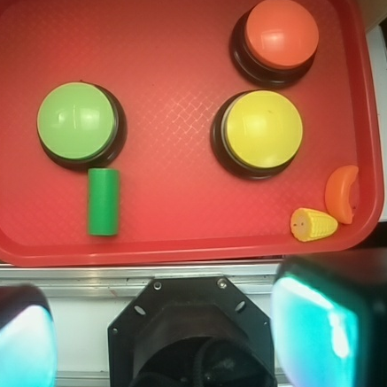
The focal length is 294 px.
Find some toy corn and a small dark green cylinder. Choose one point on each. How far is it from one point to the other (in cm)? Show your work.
Toy corn: at (312, 224), depth: about 27.9 cm
Small dark green cylinder: at (102, 201), depth: about 26.8 cm
Difference across the image: about 20.2 cm
Depth difference = 27.9 - 26.8 = 1.1 cm
Distance = sqrt(difference across the image^2 + depth difference^2) = sqrt(20.2^2 + 1.1^2) = 20.2 cm
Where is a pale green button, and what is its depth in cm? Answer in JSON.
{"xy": [76, 120], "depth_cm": 26.4}
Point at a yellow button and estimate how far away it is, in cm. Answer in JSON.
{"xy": [262, 129], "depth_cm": 26.6}
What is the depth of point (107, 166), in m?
0.301
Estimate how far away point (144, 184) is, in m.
0.302
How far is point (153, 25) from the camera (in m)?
0.310
